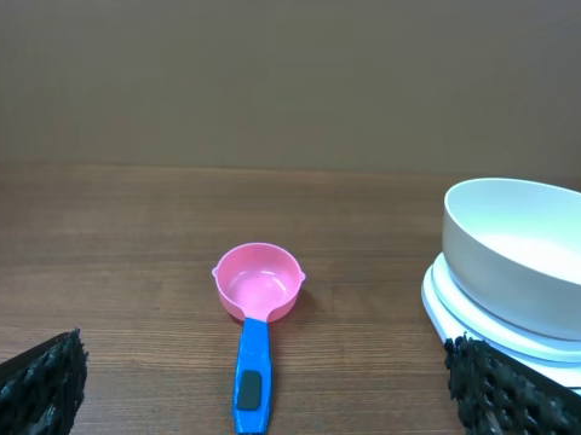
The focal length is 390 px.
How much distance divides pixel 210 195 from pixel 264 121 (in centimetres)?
14.5

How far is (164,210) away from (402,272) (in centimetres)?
29.1

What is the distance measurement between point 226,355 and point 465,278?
195 millimetres

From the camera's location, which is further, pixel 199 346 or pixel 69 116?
pixel 69 116

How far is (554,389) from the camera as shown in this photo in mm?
71

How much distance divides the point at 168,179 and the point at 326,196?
9.02 inches

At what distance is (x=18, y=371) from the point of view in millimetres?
69

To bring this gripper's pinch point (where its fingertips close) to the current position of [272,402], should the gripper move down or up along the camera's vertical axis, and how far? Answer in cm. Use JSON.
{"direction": "down", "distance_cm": 9.4}

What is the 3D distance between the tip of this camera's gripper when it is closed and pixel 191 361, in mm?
224

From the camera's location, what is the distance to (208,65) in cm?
54.3

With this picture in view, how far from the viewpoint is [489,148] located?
2.080 feet

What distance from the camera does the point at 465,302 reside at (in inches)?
12.50

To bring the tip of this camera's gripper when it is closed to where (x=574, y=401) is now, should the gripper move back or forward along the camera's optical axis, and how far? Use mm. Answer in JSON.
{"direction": "back", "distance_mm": 28}

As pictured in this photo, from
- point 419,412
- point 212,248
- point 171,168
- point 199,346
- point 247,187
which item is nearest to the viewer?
point 419,412

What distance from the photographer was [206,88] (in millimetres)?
558

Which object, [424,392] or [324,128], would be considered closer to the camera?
[424,392]

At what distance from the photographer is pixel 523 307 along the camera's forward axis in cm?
27.4

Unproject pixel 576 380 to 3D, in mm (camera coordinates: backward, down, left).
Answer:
(-280, 114, -201)

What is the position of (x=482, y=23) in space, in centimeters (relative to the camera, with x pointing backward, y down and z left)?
(-54.2, -26.5, -26.1)

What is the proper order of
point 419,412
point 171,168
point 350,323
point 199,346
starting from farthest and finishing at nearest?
1. point 171,168
2. point 350,323
3. point 199,346
4. point 419,412

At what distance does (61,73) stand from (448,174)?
23.75 inches

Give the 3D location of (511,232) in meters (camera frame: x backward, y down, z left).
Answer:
(-0.382, 0.015, -0.212)

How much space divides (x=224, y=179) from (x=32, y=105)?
29.6cm

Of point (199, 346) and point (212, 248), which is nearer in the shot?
point (199, 346)

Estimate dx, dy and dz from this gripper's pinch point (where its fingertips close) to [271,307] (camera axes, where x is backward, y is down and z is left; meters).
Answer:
(-0.217, 0.038, 0.011)

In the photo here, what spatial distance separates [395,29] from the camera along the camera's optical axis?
0.538 meters

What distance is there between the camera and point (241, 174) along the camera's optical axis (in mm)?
597
